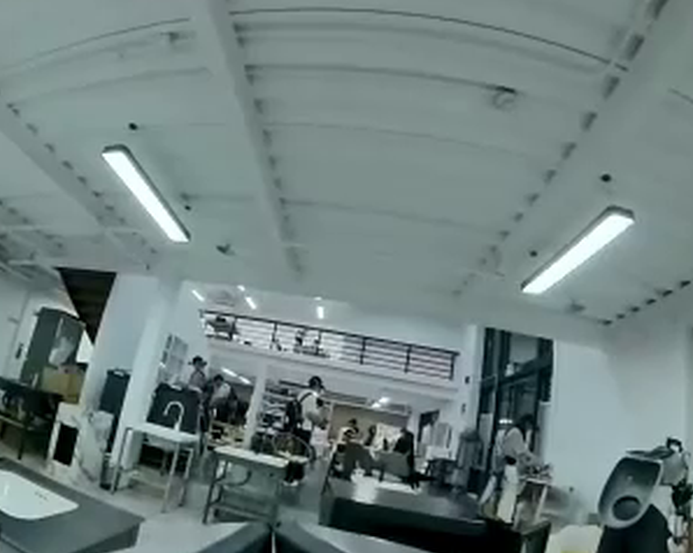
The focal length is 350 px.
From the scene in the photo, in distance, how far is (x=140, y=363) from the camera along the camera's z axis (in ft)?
11.457

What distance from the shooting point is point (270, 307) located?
4792mm

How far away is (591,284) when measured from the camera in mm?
3257

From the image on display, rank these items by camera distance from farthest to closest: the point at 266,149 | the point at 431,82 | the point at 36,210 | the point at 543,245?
the point at 36,210
the point at 543,245
the point at 266,149
the point at 431,82

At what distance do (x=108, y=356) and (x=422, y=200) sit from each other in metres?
4.000

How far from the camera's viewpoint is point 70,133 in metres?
2.249

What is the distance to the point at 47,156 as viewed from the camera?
2401 millimetres

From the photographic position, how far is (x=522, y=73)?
1630mm

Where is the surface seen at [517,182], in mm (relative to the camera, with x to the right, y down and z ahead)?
(1143, -647, 2331)

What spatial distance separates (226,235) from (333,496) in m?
3.304

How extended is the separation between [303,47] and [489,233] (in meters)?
1.991

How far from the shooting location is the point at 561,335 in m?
3.935

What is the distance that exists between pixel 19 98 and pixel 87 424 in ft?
10.172

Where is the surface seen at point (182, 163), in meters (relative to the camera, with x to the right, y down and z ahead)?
(-1.257, -0.937, 2.593)

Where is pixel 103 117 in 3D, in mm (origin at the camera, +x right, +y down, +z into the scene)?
(-1679, -1236, 2131)

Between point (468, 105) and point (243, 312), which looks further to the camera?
point (243, 312)

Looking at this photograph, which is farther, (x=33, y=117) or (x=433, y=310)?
(x=433, y=310)

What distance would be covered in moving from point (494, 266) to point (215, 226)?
271.5 centimetres

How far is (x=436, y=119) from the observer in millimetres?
2003

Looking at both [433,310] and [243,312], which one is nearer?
[433,310]

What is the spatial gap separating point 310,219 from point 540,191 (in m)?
1.821

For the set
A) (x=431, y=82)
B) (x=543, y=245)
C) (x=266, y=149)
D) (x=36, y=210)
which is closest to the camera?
(x=431, y=82)

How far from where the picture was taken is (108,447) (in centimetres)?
307.1
